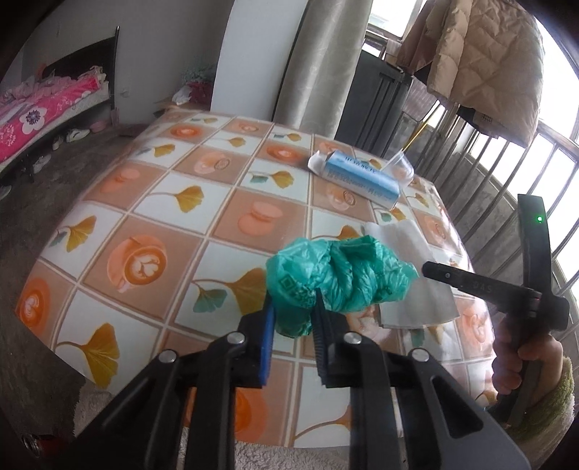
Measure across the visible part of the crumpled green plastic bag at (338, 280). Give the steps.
Real size ≈ 4.5 cm
Edges: (323, 238), (351, 312)
Size in pixels = sqrt((351 - 323)^2 + (312 - 238)^2) = 79 px
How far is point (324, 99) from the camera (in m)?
0.744
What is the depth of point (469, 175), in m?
0.949
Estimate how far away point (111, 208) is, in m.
0.190
